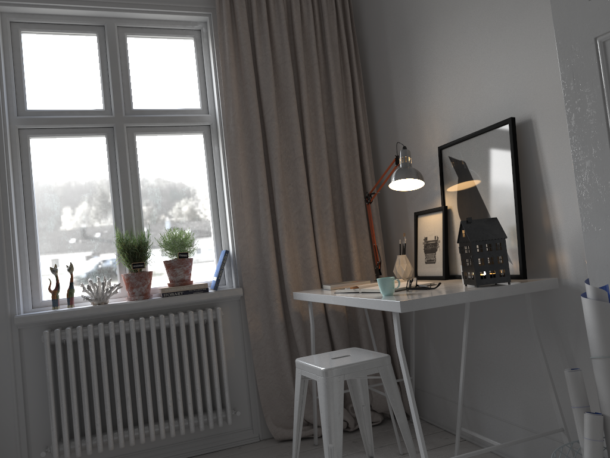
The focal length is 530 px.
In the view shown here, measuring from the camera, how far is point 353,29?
315 centimetres

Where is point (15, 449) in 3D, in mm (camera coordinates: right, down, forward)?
(-1344, 1032, 2450)

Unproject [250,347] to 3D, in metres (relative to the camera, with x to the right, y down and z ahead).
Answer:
(-0.29, 0.65, 2.86)

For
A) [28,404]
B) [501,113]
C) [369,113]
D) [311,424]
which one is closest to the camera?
[501,113]

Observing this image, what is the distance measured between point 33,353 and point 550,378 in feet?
7.45

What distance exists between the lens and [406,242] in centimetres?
291

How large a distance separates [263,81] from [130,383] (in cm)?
173

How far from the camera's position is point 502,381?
7.41ft

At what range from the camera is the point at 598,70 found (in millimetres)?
1540

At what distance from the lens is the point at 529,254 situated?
2.05 metres

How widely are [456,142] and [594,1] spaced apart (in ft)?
2.82

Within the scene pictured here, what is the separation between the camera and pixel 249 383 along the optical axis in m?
2.84

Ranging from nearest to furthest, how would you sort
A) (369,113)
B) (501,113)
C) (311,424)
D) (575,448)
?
(575,448), (501,113), (311,424), (369,113)

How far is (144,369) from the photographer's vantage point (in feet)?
8.42

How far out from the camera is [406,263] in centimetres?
275

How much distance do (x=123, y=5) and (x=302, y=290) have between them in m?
1.79

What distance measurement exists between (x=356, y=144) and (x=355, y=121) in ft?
0.53

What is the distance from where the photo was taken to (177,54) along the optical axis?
9.89 ft

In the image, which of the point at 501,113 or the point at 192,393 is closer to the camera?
the point at 501,113

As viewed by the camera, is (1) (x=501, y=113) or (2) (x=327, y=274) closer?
(1) (x=501, y=113)

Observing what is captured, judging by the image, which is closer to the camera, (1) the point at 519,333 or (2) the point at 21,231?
(1) the point at 519,333

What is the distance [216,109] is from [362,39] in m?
1.00

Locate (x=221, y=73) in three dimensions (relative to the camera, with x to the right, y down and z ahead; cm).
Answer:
(-45, -83, 287)
